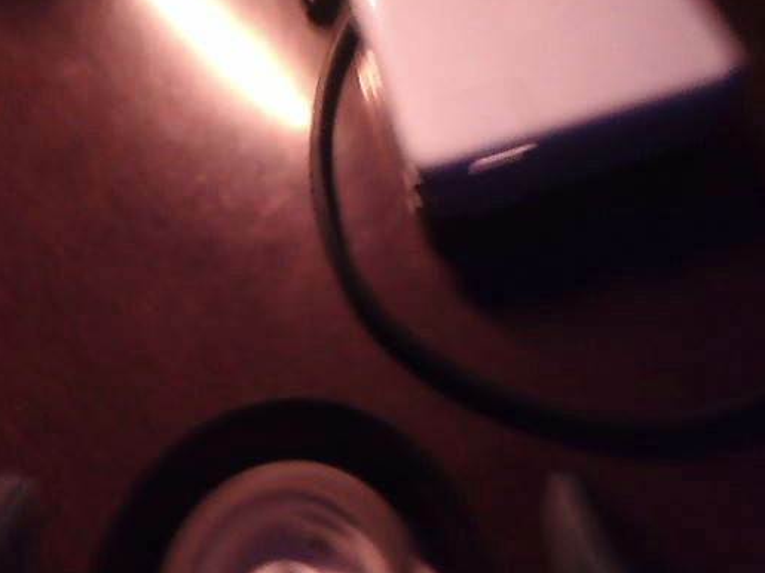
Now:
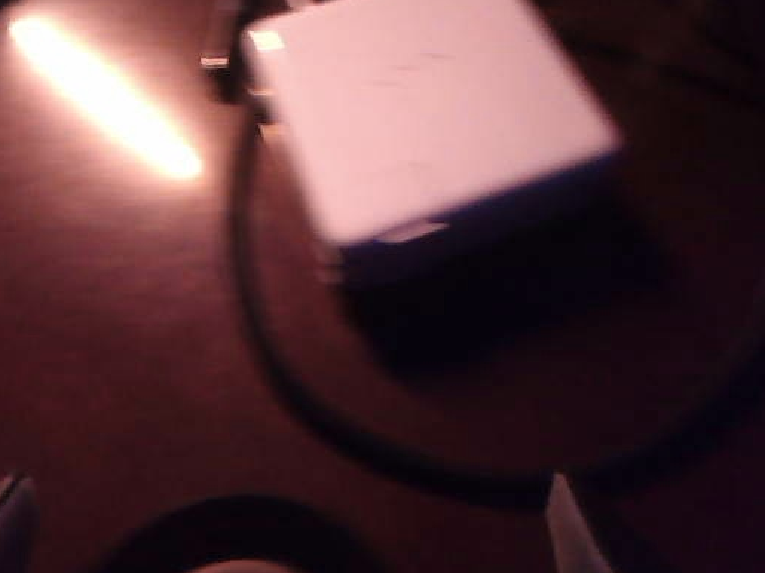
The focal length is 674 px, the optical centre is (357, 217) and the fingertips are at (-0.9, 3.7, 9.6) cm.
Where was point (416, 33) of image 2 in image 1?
out of view
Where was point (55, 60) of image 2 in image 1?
out of view
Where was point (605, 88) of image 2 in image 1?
[729, 3]
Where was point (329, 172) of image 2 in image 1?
[414, 92]
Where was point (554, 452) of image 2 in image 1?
[651, 397]
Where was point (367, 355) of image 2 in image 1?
[452, 284]
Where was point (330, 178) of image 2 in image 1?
[415, 98]
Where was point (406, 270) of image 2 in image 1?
[496, 200]
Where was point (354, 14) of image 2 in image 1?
out of view
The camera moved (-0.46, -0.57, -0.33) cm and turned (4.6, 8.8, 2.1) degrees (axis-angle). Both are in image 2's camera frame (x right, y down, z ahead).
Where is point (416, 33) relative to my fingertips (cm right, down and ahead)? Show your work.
Same point in image 1: out of view, so can't triangulate
Depth by eye ≈ 18.7 cm
Right of the camera = (x - centre x) * depth / focal length = (416 - 357) * 18.7 / 674 = 1.6 cm
Down from the camera = (y - centre y) * depth / focal length = (33 - 217) * 18.7 / 674 = -5.1 cm
Offset = (right, down, depth) - fingertips = (1.6, -5.1, 18.7) - (-0.9, 3.7, 9.6) = (2.5, -8.8, 9.1) cm
Would closing now pinch that exact spot? no
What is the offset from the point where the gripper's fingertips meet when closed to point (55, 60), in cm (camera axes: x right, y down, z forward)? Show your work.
Same point in image 1: out of view, so can't triangulate
Depth by eye ≈ 22.6 cm
Right of the camera = (x - centre x) * depth / focal length = (55 - 357) * 22.6 / 674 = -10.1 cm
Down from the camera = (y - centre y) * depth / focal length = (60 - 217) * 22.6 / 674 = -5.3 cm
Offset = (right, down, depth) - fingertips = (-10.1, -5.3, 22.6) - (-0.9, 3.7, 9.6) = (-9.2, -9.0, 13.0) cm
Would closing now pinch that exact spot? no
